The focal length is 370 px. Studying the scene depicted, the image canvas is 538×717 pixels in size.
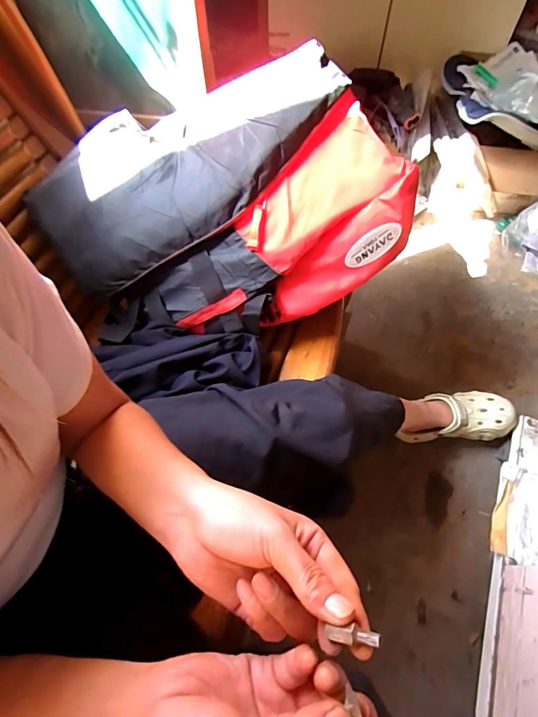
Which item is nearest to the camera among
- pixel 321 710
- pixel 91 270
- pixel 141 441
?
pixel 321 710

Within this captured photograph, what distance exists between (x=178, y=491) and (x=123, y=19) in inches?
33.79

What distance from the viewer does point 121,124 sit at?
1.985ft

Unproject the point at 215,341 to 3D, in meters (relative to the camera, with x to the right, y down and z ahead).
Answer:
(-0.091, -0.028, 0.630)

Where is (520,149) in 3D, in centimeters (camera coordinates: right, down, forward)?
(76.3, -63.5, 111.9)

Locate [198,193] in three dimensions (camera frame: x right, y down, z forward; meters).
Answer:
(-0.117, -0.272, 0.606)

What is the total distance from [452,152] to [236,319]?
3.200 ft

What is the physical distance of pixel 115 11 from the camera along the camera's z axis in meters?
0.675

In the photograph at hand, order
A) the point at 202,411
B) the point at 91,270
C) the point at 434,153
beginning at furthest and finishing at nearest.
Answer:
the point at 434,153 → the point at 91,270 → the point at 202,411

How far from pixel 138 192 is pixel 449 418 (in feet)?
2.593

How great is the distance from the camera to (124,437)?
0.347 meters

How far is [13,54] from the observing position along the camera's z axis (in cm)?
60.2

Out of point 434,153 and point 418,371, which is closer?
point 418,371

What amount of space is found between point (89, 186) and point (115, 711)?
2.383 feet

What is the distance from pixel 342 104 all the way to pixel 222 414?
540 millimetres

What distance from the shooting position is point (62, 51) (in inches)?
29.11

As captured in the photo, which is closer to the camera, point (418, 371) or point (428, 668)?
point (428, 668)

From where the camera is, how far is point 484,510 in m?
0.847

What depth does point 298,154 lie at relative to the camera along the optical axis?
0.597m

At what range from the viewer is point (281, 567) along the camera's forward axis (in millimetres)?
219

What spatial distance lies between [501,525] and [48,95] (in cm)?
118.9

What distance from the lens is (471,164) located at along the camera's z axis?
1.108m

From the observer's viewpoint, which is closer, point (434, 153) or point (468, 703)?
point (468, 703)
